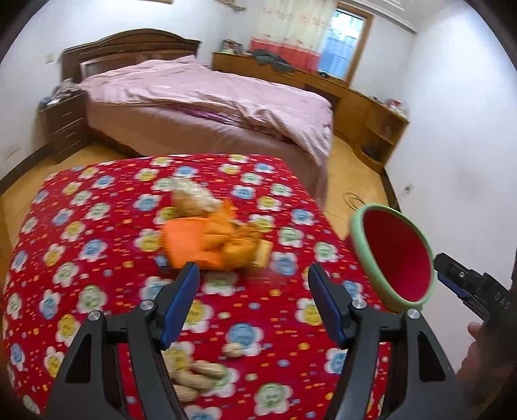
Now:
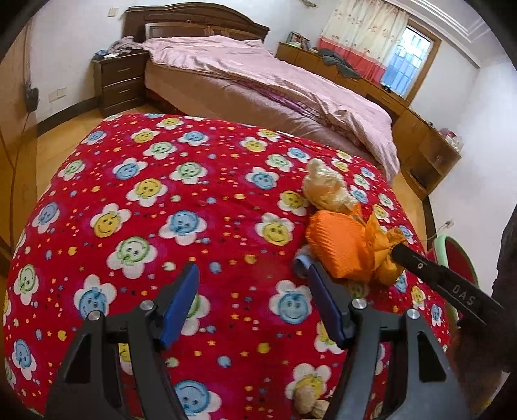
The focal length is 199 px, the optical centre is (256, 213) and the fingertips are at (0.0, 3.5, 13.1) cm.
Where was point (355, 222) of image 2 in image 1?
[202, 220]
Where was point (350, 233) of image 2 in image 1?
[190, 231]
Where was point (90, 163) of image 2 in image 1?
[39, 218]
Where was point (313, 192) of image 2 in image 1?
[177, 205]
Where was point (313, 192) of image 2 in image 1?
[177, 204]
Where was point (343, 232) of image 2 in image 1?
[183, 231]
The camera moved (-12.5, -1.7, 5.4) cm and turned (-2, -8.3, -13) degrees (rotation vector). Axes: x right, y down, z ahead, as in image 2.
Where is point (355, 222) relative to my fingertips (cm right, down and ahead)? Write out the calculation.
In image 1: (202, 220)
Lens distortion: too large to triangulate
Depth ≈ 17.6 cm
Right of the camera ≈ 9.7 cm
Down from the camera ≈ 0.9 cm
Offset = (right, down, depth) - fingertips = (9.7, 0.9, 17.6) - (0.0, 3.5, 13.1) = (9.7, -2.6, 4.5) cm
Would closing now pinch that exact spot? no
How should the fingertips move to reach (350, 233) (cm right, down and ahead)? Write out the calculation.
In image 1: (190, 231)
Lens distortion: too large to triangulate
Depth ≈ 16.4 cm
Right of the camera ≈ 8.4 cm
Down from the camera ≈ 1.7 cm
Offset = (right, down, depth) - fingertips = (8.4, 1.7, 16.4) - (0.0, 3.5, 13.1) = (8.4, -1.8, 3.3) cm
Would closing now pinch that exact spot? no
